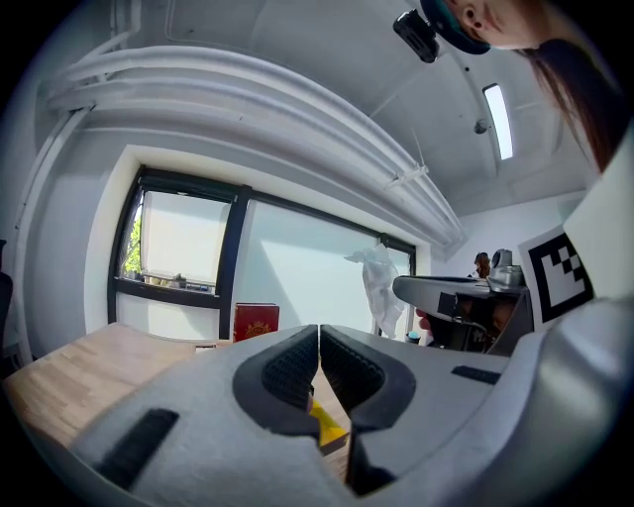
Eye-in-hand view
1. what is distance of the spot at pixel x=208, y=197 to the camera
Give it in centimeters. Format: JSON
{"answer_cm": 94.1}
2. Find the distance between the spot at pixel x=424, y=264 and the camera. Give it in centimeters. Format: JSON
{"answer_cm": 204.5}
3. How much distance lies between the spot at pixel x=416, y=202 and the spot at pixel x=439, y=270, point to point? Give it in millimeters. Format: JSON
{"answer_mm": 1638}
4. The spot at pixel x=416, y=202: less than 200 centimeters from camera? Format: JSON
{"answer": true}
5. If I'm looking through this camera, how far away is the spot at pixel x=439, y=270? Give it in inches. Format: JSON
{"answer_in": 86.4}
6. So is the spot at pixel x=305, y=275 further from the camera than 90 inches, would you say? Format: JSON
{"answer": false}
